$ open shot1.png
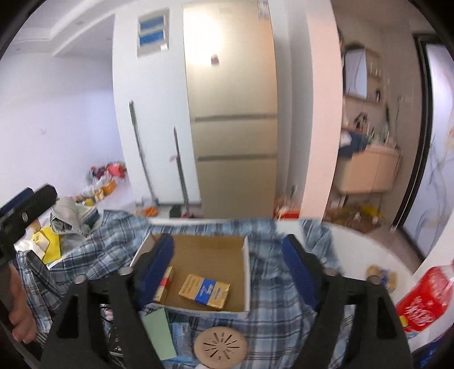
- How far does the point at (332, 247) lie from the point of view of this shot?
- Approx. 14.3 inches
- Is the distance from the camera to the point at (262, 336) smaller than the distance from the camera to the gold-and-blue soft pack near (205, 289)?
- Yes
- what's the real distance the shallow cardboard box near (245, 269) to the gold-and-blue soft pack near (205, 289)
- Approx. 3.6 inches
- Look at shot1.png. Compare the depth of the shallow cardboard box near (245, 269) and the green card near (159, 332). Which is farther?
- The shallow cardboard box
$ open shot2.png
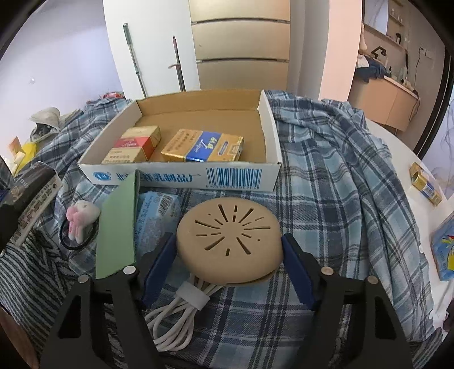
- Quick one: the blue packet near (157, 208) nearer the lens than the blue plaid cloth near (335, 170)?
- Yes
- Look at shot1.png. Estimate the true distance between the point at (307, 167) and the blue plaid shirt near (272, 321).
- Approx. 44.8 inches
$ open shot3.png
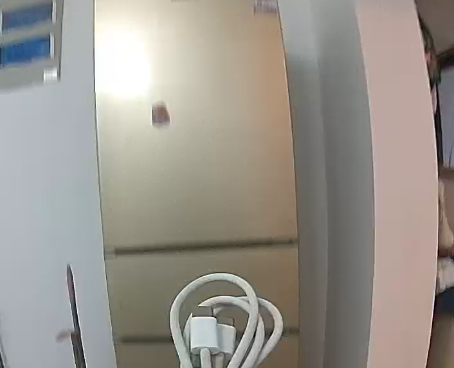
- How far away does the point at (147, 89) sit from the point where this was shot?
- Approx. 40.9 inches
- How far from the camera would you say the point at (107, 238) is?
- Approx. 39.8 inches
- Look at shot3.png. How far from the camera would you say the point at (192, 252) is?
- Approx. 40.2 inches
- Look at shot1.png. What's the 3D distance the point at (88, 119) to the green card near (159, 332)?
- Approx. 131.2 inches
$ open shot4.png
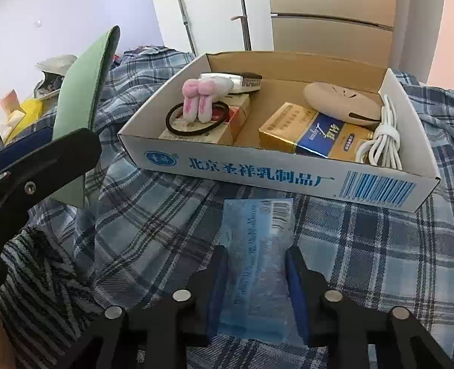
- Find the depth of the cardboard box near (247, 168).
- Approx. 6.0 inches
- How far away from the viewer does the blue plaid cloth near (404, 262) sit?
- Approx. 4.3 inches
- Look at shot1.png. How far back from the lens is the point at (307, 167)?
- Approx. 46.3 inches
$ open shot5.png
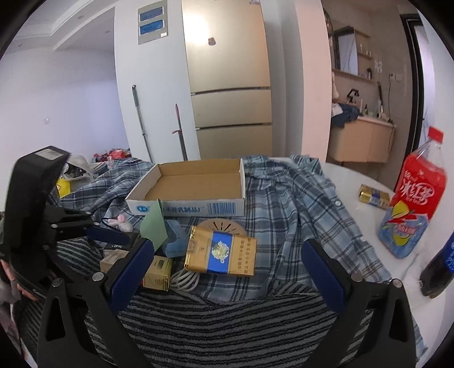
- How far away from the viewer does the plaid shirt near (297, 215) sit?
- Approx. 11.3 inches
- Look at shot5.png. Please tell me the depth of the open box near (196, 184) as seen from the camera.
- Approx. 17.0 inches
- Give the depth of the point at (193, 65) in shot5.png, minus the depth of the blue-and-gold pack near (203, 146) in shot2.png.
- 27.7 inches
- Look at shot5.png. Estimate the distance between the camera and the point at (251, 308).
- Approx. 5.4 inches
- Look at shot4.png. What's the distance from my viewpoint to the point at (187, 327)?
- Approx. 2.5 inches
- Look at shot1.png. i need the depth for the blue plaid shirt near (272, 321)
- Approx. 9.3 inches
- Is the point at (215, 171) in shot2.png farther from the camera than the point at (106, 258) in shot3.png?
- No
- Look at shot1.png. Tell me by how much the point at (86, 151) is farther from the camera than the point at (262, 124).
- Approx. 50.6 inches
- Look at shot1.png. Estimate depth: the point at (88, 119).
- Approx. 84.3 inches
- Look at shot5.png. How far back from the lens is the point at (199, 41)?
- Approx. 31.7 inches
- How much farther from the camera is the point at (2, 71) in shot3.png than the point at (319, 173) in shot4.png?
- 54.7 inches
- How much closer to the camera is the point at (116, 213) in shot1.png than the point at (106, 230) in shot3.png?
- 21.2 inches
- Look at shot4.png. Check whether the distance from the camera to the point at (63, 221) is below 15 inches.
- Yes
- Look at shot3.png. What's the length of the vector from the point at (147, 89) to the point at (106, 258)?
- Approx. 18.6 inches
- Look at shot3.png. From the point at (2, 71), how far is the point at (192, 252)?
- Approx. 49.2 inches
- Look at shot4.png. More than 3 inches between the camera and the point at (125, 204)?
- Yes
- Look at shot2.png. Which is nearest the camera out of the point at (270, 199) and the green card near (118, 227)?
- The green card near (118, 227)
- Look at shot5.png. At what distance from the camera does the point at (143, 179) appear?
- Approx. 15.7 inches
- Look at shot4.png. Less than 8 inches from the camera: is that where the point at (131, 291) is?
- Yes
